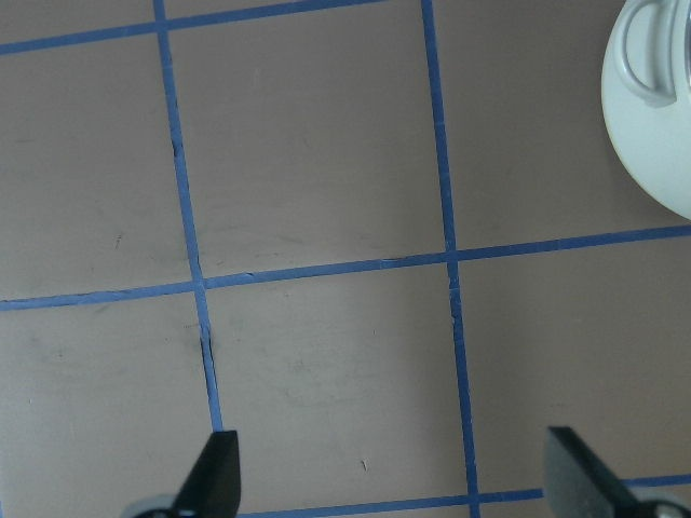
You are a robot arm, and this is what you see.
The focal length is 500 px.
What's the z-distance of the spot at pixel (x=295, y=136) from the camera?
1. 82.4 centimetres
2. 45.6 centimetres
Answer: 2.
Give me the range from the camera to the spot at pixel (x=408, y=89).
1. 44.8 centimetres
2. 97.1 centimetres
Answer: 1.
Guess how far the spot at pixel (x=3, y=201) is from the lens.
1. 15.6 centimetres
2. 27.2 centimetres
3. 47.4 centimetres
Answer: 3.
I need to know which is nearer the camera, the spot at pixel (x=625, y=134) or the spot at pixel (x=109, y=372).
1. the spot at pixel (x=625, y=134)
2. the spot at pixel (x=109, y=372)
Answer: 1.
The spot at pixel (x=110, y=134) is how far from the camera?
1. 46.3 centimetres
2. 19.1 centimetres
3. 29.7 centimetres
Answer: 1.
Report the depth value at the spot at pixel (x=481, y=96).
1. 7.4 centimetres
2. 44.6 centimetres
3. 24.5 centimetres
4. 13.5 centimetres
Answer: 2.
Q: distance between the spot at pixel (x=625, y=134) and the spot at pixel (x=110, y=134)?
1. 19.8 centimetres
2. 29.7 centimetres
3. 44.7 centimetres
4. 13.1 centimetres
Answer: 3.
